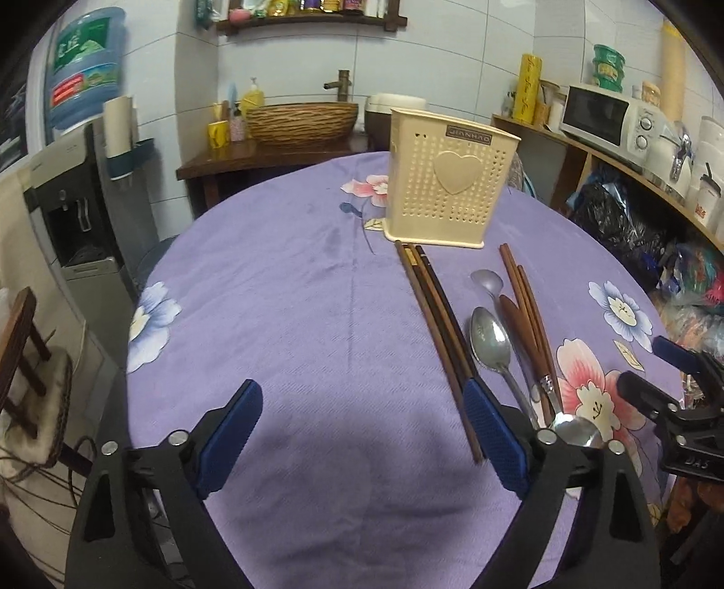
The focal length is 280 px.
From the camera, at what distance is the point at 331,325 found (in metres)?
0.222

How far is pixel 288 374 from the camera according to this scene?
7.31 inches

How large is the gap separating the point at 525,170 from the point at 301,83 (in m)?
1.152

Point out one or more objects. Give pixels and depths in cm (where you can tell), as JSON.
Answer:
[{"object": "purple flowered tablecloth", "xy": [294, 317], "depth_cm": 22.5}, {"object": "cream perforated utensil holder", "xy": [446, 181], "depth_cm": 27.3}, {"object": "steel spoon", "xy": [491, 340], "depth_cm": 20.1}, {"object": "wicker basin", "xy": [301, 123], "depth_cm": 66.3}, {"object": "wooden-handled spoon", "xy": [521, 326], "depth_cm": 21.9}, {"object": "water dispenser", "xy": [77, 218]}]

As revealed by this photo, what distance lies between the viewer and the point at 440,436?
160mm

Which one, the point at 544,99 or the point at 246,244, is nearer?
the point at 246,244

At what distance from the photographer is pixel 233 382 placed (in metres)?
0.175

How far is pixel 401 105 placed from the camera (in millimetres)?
617

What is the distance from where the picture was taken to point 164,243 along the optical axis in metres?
0.778

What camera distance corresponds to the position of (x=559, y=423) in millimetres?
154

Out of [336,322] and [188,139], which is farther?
[188,139]

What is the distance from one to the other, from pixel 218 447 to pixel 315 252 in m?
0.251

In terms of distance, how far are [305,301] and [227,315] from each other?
0.070 m

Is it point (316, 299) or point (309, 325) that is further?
point (316, 299)

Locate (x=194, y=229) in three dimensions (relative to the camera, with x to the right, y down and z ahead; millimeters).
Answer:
(-235, -104, 328)

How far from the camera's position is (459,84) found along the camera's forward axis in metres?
0.934

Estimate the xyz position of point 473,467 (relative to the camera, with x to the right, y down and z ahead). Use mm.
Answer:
(70, 103, 143)

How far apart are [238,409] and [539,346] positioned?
0.796ft
